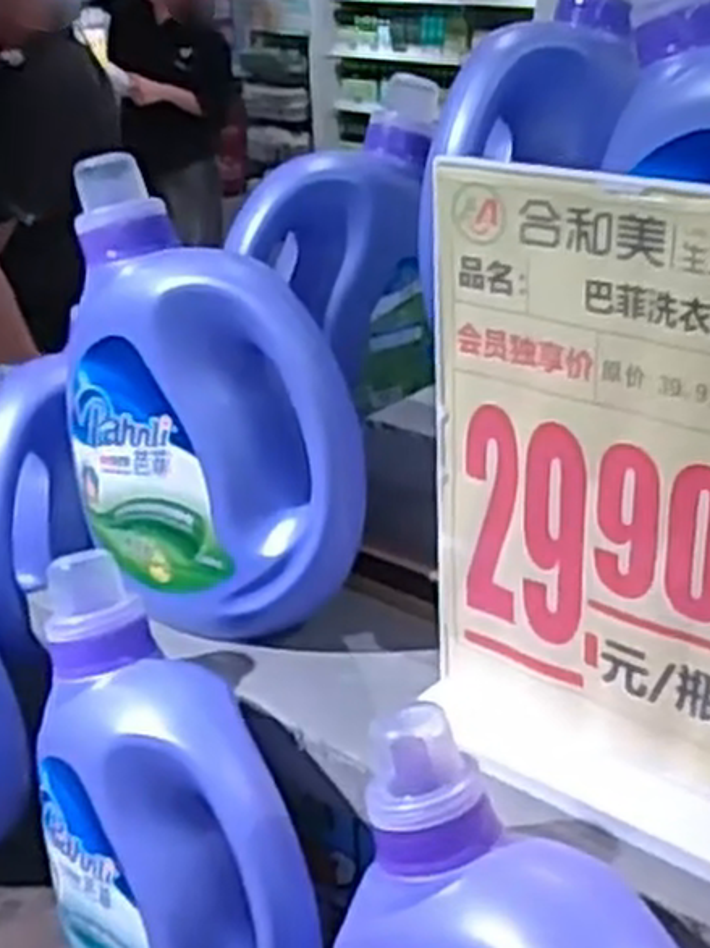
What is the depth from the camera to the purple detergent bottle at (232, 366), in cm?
73.1
